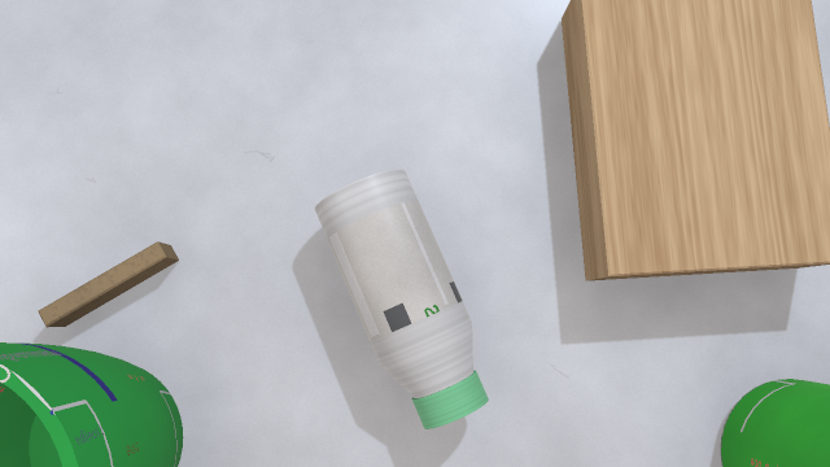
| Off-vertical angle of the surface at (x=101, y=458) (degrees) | 1 deg |
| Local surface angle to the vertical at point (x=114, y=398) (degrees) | 3 deg |
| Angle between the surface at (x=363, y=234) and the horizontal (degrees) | 16 deg |
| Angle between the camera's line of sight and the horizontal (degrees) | 83 deg |
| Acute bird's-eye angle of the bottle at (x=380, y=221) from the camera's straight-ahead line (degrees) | 27 deg |
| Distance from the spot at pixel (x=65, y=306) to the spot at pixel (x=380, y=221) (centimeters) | 14.5 cm |
